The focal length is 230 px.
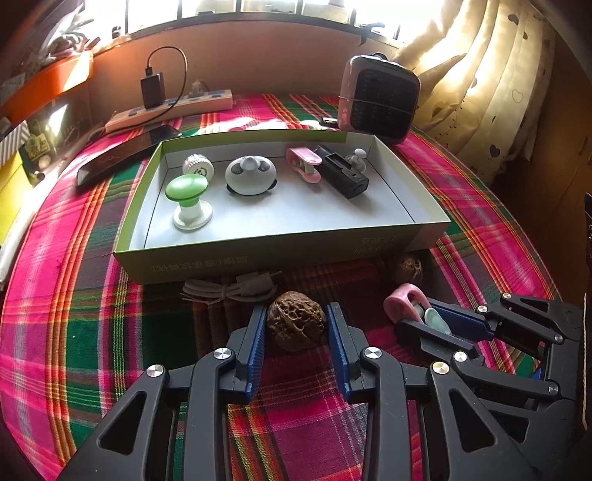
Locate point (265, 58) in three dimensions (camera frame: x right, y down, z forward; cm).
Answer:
(-7.1, -45.2, 38.9)

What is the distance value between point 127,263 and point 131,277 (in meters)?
0.015

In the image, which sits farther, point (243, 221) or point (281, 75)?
point (281, 75)

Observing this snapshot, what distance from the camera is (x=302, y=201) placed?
0.196 metres

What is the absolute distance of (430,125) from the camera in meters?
0.486

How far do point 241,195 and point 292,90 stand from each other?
45.0 centimetres

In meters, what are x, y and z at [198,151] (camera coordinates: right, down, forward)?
(-0.101, -0.104, 0.204)

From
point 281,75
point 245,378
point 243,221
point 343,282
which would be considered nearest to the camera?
point 245,378

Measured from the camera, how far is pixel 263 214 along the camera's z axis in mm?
181

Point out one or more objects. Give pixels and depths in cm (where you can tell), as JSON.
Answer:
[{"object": "black block", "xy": [342, 174], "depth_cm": 20.0}, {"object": "green tray", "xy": [259, 255], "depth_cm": 13.2}, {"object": "green-capped stand", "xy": [187, 200], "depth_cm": 14.1}, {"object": "white cap", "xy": [198, 168]}, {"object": "heater", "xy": [377, 98], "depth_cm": 25.0}, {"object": "coiled white cable", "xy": [229, 291]}]

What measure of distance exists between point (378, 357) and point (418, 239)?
0.397ft

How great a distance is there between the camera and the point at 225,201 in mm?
185

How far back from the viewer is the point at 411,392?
0.205 feet

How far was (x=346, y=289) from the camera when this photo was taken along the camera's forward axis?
0.150m

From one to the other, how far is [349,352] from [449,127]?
817 mm

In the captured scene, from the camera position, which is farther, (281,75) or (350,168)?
(281,75)

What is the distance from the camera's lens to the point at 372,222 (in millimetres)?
191

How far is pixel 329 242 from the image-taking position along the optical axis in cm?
13.6
